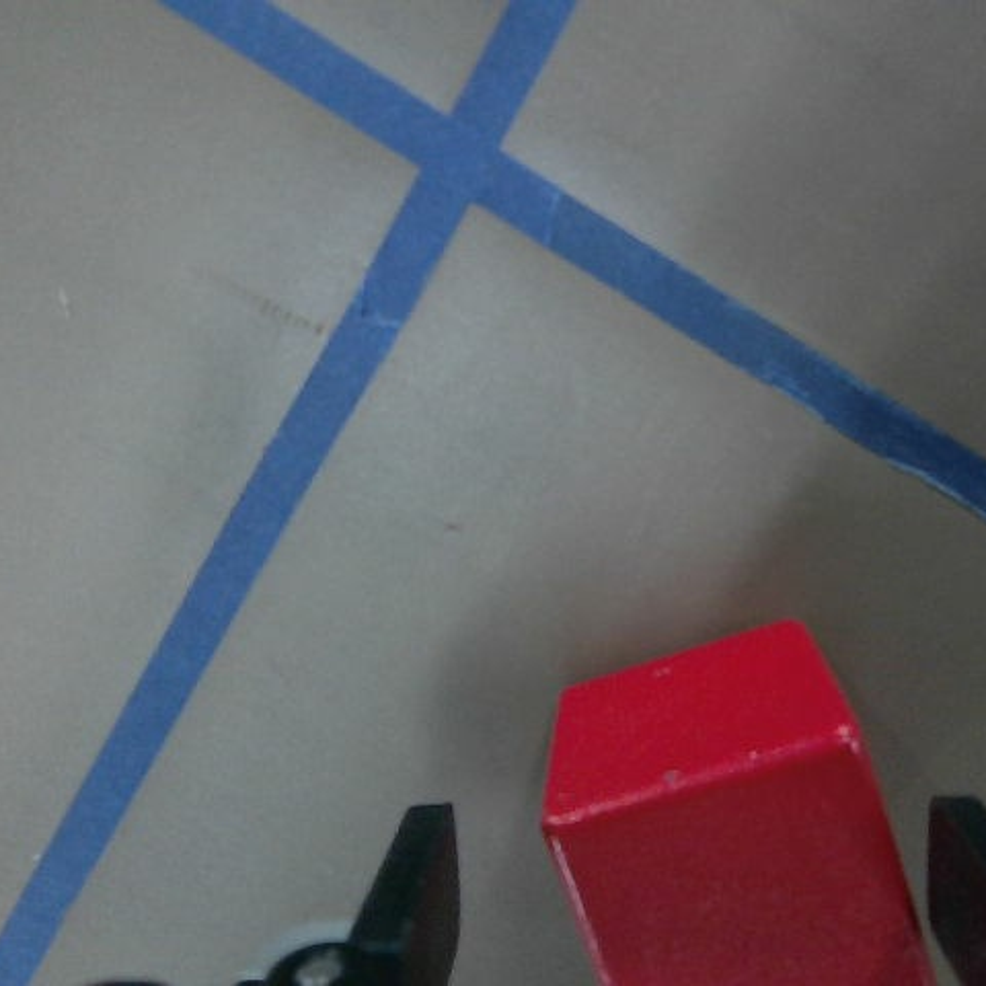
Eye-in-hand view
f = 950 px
> How much should the claw move across and up or down to aim at the red block, in cm? Digits only. Count right and up as positive.
0.3, 1.1
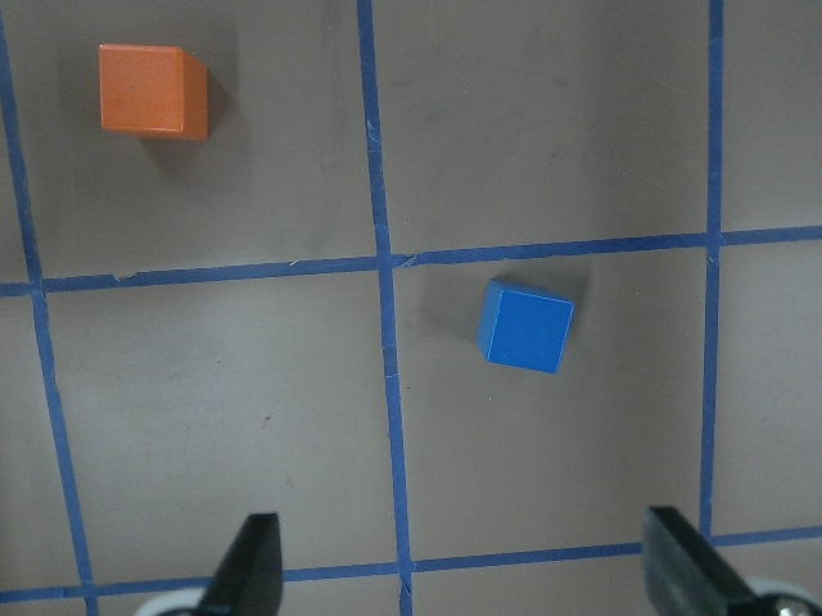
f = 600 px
> How much should the claw move across and up or down to aim at the blue block, in cm? Digits only. Positive means right and up.
6.0, 2.5
